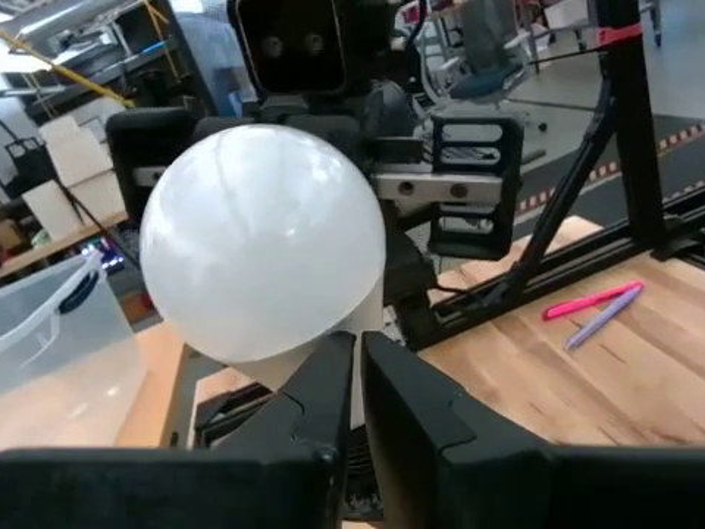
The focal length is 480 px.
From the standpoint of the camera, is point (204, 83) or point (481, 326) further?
point (204, 83)

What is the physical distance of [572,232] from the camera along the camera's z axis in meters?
0.856

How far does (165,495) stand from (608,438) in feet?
1.861

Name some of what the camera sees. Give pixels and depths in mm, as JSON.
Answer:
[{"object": "lightbulb", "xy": [265, 243], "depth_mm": 119}]

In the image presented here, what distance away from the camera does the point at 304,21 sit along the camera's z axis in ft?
0.661

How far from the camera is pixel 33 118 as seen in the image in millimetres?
4830

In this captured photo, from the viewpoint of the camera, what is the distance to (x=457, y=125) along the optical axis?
7.67 inches

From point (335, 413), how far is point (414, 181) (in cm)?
14.9

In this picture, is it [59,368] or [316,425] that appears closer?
[316,425]

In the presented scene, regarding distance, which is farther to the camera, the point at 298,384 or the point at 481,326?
the point at 481,326

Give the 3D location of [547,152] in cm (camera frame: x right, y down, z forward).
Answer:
(140.6, -81.6, 356.3)

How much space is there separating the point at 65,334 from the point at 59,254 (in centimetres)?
186.5

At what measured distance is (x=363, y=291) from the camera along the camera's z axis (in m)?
0.122

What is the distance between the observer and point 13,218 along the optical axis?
7.462 ft

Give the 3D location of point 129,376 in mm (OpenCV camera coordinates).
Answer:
(-433, 219, 891)

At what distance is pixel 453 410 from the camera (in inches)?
2.70

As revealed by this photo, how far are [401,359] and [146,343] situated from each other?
3.736 ft

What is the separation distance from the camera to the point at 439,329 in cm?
73.7
